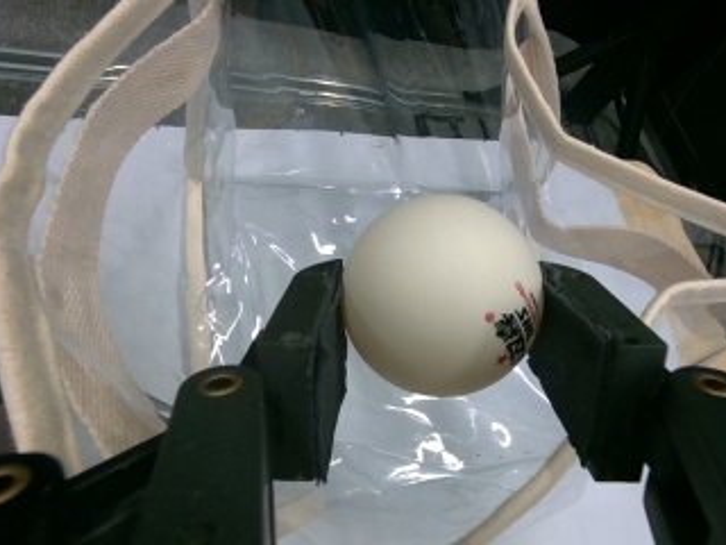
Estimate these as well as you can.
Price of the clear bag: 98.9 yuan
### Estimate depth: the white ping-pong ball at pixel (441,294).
~77 millimetres

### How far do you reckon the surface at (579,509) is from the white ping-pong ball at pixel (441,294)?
~286 millimetres

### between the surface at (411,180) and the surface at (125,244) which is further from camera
the surface at (411,180)

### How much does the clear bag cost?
98.9 yuan

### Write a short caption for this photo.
Gripper holding a ball over a clear bag

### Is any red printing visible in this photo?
Yes, there is some.

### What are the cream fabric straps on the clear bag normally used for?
They are used as handles for carrying the bag.

